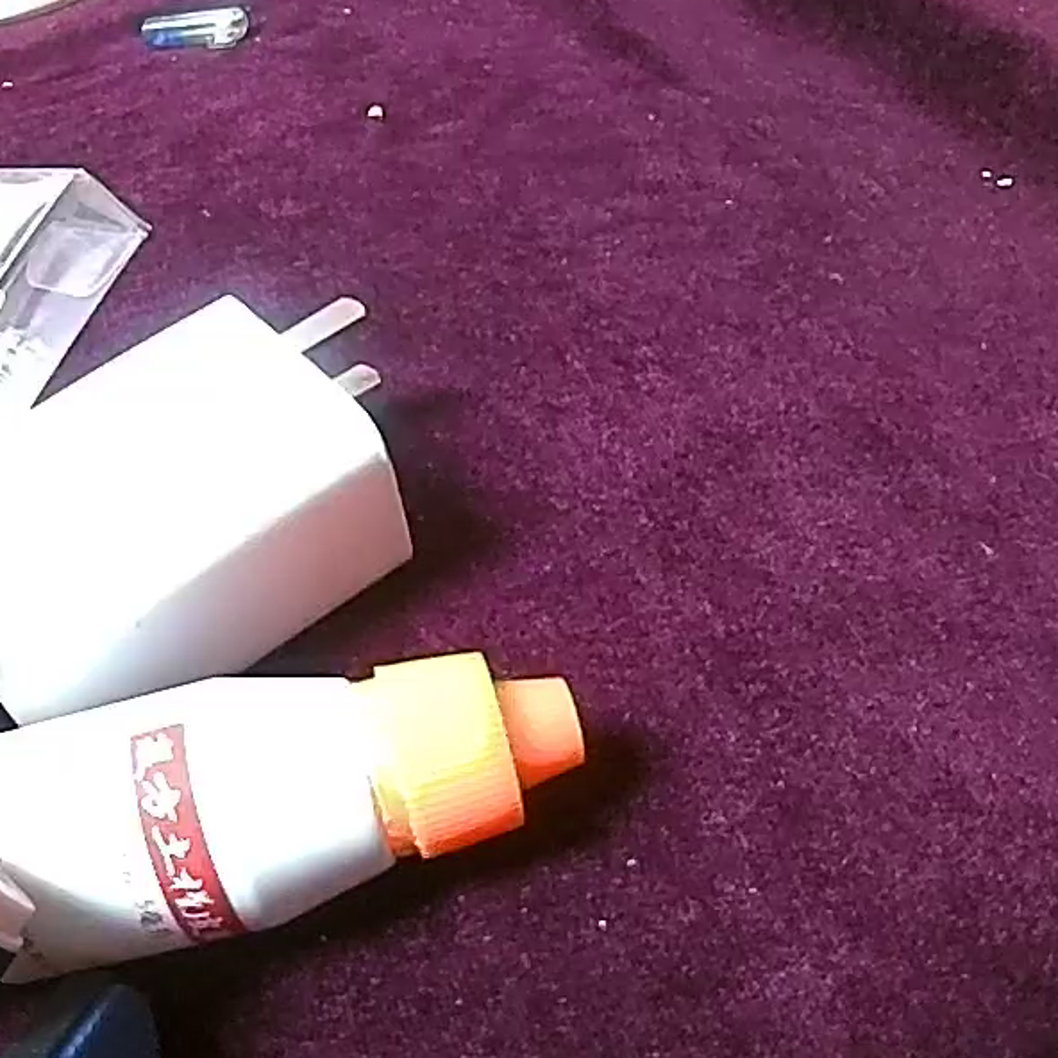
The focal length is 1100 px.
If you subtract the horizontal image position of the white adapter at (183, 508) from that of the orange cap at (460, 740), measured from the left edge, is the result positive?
yes

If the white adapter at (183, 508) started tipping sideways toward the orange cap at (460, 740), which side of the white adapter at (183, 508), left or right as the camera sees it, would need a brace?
right

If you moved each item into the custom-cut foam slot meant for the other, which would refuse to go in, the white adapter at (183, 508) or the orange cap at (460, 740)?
the white adapter

